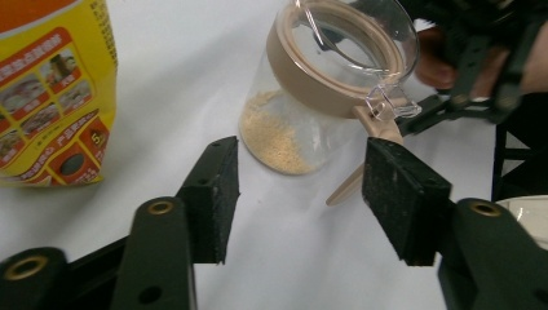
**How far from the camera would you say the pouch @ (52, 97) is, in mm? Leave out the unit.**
112

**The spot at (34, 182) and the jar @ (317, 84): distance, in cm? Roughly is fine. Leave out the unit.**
14

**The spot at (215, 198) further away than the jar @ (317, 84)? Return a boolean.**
false

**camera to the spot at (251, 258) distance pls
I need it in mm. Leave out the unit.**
175

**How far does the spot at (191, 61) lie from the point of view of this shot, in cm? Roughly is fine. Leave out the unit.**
23

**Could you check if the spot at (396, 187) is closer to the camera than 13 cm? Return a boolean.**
true

